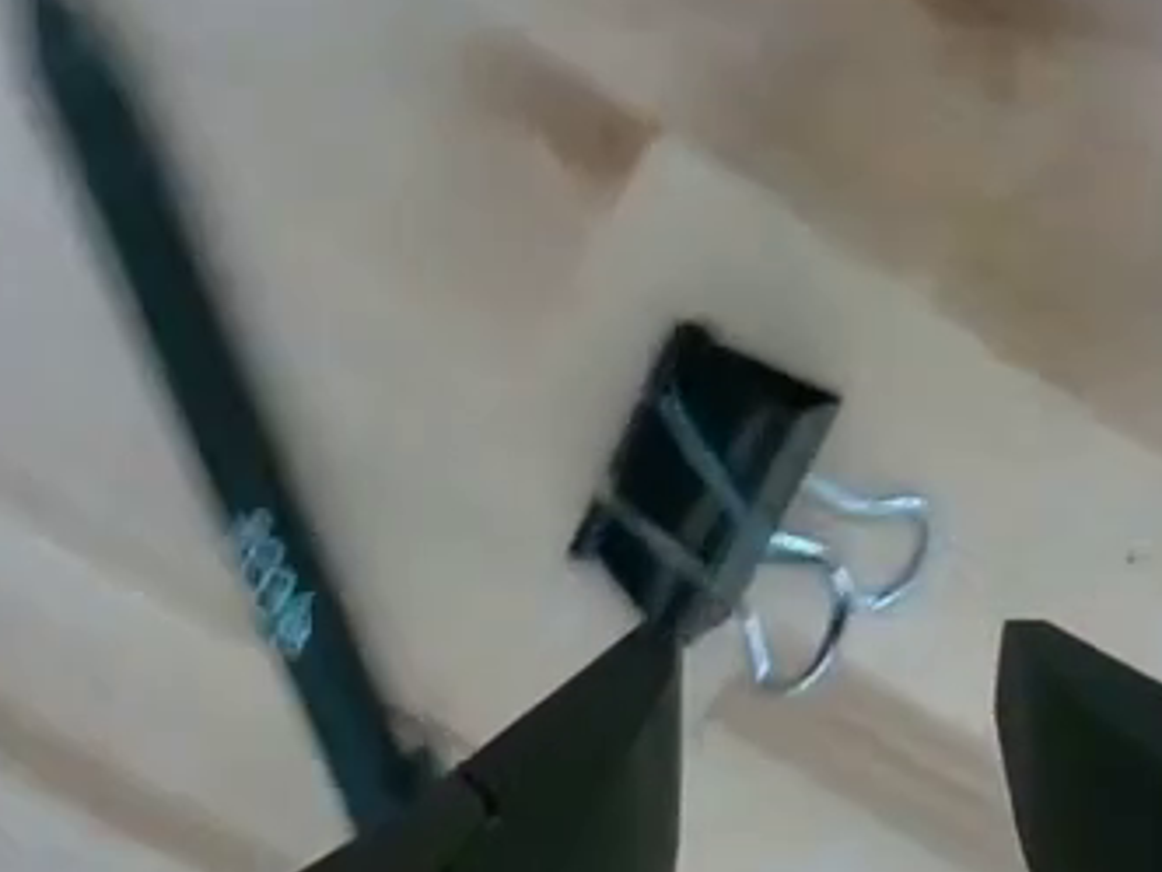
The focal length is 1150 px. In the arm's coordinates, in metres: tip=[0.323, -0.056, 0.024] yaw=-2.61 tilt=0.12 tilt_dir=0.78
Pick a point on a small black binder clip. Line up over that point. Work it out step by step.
Small black binder clip: pixel (705, 492)
Where the gripper would land: (873, 543)
Gap right in the image ≈ -0.019 m
Gap up in the image ≈ 0.010 m
Image right, in the arm's axes = (cos(yaw), sin(yaw)) = (cos(-2.61), sin(-2.61)) = (-0.862, -0.507)
Image up, in the arm's axes = (-sin(yaw), cos(yaw)) = (0.507, -0.862)
Move = gap right × image right + gap up × image up = -0.019 × (-0.862, -0.507) + 0.010 × (0.507, -0.862) = (0.021, 0.001) m
Goal = tip + move = (0.323, -0.056) + (0.021, 0.001) = (0.344, -0.055) m
Length of the move = √(0.021² + 0.001²) = 0.021 m
Lined up before moving (within 0.02 m)? 0.021 ≥ 0.02, so no
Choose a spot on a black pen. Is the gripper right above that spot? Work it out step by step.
Black pen: pixel (229, 439)
Where the gripper would land: (873, 543)
Gap right in the image ≈ -0.076 m
Gap up in the image ≈ 0.012 m
Image right, in the arm's axes = (cos(yaw), sin(yaw)) = (cos(-2.61), sin(-2.61)) = (-0.862, -0.507)
Image up, in the arm's axes = (-sin(yaw), cos(yaw)) = (0.507, -0.862)
Move = gap right × image right + gap up × image up = -0.076 × (-0.862, -0.507) + 0.012 × (0.507, -0.862) = (0.072, 0.028) m
Goal = tip + move = (0.323, -0.056) + (0.072, 0.028) = (0.395, -0.028) m
Length of the move = √(0.072² + 0.028²) = 0.077 m
Lined up (within 0.02 m)? 0.077 ≥ 0.02, so no
